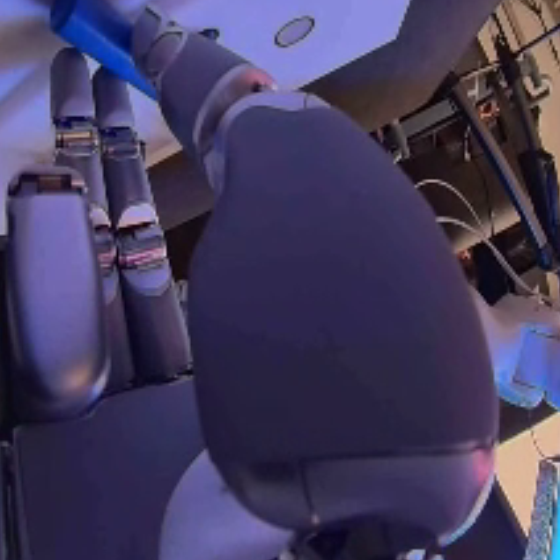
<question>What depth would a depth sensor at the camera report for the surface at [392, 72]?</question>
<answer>34.0 cm</answer>
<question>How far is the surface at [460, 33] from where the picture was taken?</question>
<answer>31.6 cm</answer>
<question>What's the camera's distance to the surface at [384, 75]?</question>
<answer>34.1 cm</answer>
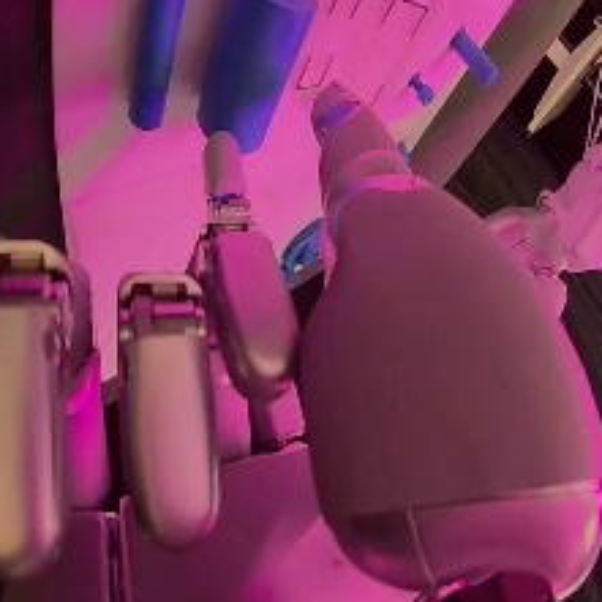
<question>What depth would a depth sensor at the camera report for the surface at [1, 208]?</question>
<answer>11.9 cm</answer>
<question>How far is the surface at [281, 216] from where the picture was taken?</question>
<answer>31.8 cm</answer>
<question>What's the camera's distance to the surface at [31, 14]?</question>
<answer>8.0 cm</answer>
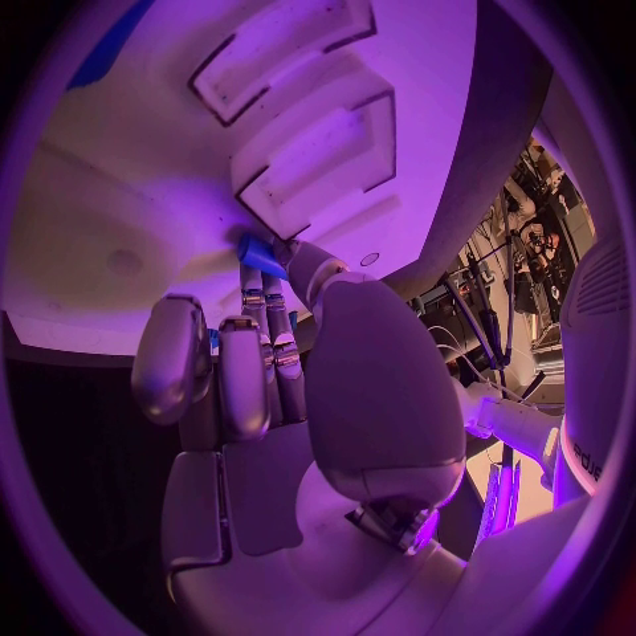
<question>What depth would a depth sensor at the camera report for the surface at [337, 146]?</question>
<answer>7.5 cm</answer>
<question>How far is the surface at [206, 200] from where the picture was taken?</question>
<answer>7.7 cm</answer>
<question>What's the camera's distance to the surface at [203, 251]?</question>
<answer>10.4 cm</answer>
